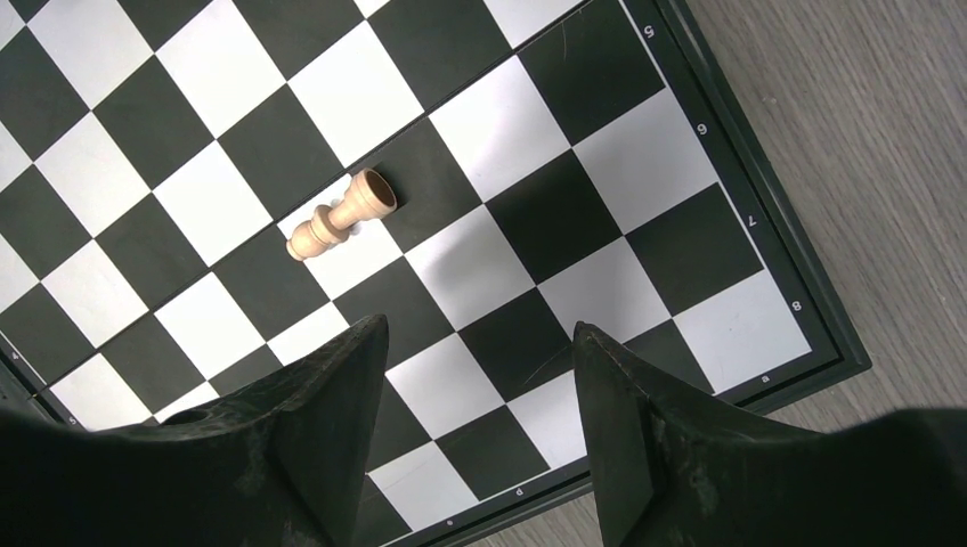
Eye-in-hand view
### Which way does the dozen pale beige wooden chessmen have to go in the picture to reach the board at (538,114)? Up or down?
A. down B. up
B

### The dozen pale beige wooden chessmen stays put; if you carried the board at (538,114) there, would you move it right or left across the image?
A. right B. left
B

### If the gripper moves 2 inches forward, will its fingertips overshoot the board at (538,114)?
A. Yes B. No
B

